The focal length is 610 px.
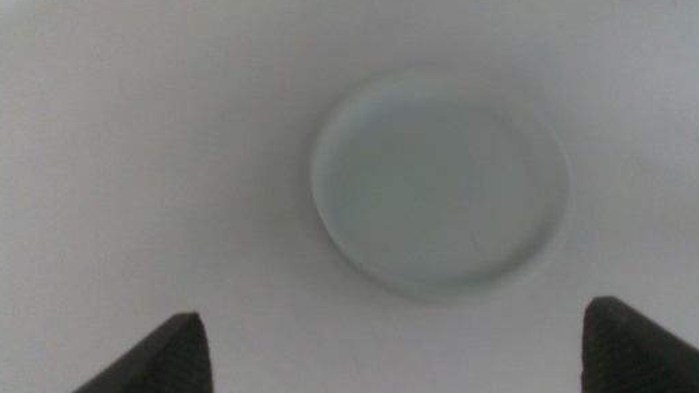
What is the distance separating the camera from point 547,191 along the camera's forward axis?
449mm

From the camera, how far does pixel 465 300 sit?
0.41 m

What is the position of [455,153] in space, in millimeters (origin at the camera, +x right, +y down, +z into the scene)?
(84, -34, 478)

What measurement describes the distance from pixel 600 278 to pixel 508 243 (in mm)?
65

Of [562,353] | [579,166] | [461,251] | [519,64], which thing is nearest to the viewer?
[562,353]

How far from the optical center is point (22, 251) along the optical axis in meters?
0.44

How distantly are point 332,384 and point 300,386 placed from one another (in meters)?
0.02

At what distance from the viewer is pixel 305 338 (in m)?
0.40

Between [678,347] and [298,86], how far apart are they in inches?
18.44

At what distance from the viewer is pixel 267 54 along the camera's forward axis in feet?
1.84

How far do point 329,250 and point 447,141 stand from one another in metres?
0.13

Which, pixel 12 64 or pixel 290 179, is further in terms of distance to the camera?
pixel 12 64

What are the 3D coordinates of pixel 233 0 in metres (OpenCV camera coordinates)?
(-0.112, -0.190, 0.604)

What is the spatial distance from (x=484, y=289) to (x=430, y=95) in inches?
7.33

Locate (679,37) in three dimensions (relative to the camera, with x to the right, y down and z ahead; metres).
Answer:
(0.300, -0.145, 0.546)

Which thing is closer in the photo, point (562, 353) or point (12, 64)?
point (562, 353)

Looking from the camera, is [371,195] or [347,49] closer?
[371,195]

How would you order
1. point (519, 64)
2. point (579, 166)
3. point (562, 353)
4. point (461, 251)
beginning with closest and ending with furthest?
point (562, 353) → point (461, 251) → point (579, 166) → point (519, 64)

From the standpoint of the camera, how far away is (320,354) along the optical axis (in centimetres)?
39.4

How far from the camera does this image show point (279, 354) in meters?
0.40

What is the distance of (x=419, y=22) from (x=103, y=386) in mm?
542

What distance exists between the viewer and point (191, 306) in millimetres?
414

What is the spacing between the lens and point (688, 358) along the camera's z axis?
0.293 ft
